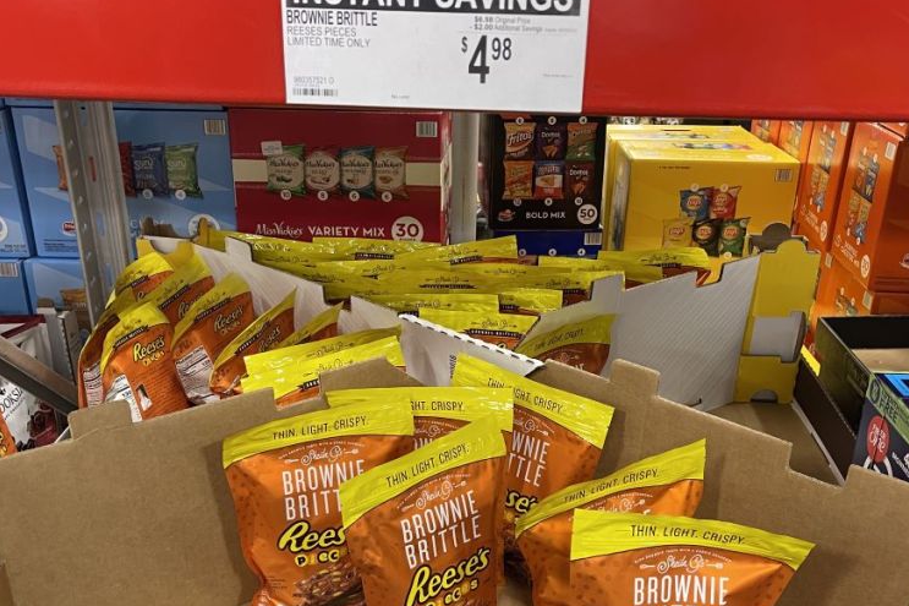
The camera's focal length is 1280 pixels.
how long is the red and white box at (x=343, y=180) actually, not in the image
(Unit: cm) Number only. 35
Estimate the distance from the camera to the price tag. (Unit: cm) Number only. 84
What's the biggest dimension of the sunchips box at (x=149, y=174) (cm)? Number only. 33
